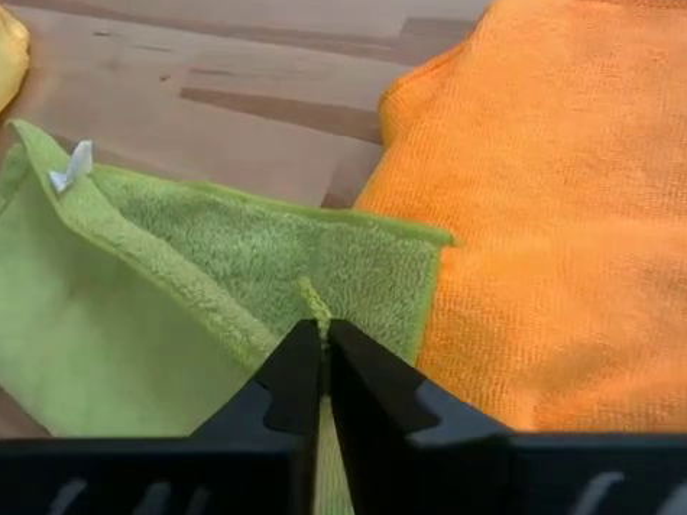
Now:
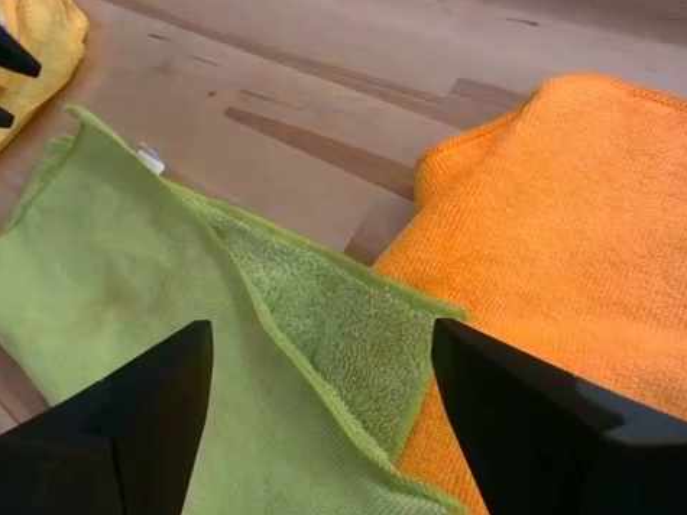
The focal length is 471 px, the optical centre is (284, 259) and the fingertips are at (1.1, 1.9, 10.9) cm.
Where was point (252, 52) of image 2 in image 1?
[199, 32]
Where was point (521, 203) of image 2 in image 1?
[489, 120]
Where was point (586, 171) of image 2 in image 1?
[548, 80]
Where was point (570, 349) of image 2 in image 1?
[564, 254]
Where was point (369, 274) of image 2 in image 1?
[350, 214]
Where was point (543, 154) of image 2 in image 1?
[502, 68]
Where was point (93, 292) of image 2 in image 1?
[54, 293]
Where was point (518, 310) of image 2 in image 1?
[505, 227]
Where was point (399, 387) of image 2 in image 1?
[396, 322]
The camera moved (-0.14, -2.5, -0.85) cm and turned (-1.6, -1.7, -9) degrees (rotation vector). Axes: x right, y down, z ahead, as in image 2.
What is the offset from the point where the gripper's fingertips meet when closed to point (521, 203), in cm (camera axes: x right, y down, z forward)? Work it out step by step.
Same point in image 1: (489, 120)
Lens distortion: small
Without the rotation = (489, 120) rotated by (1.6, 1.7, 9) degrees = (528, 139)
Disparity in y = 139 − 203 = -64 px
Pixels from centre = 139 − 259 = -120 px
Depth = (focal length × move down − pixels from centre × move ahead) ÷ disparity = (471 × (-2.5) − (-120) × (-0.85)) ÷ (-64) = (-1177.5 − 102) ÷ (-64) = -1279.5 ÷ (-64) = 20.0 cm
Right of the camera = (x − centre x) × depth ÷ focal length = (521 − 284) × 20.0 ÷ 471 = 10.1 cm
Down from the camera = (y − centre y) × depth ÷ focal length = (203 − 259) × 20.0 ÷ 471 = -2.4 cm
Offset = (right, down, depth) − fingertips = (10.1, -2.4, 20.0) − (1.1, 1.9, 10.9) = (9.0, -4.3, 9.1) cm
Between the fingers? no
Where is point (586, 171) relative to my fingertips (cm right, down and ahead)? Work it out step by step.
Same point in image 1: (548, 80)
Lens distortion: small
Without the rotation = (548, 80) rotated by (1.6, 1.7, 9) degrees = (596, 107)
Disparity in y = 107 − 171 = -64 px
Pixels from centre = 107 − 259 = -152 px
Depth = (focal length × move down − pixels from centre × move ahead) ÷ disparity = (471 × (-2.5) − (-152) × (-0.85)) ÷ (-64) = (-1177.5 − 129.2) ÷ (-64) = -1306.7 ÷ (-64) = 20.4 cm
Right of the camera ≈ 13.2 cm
Down from the camera ≈ -3.9 cm
Offset = (right, down, depth) − fingertips = (13.2, -3.9, 20.4) − (1.1, 1.9, 10.9) = (12.1, -5.8, 9.5) cm
Between the fingers? no
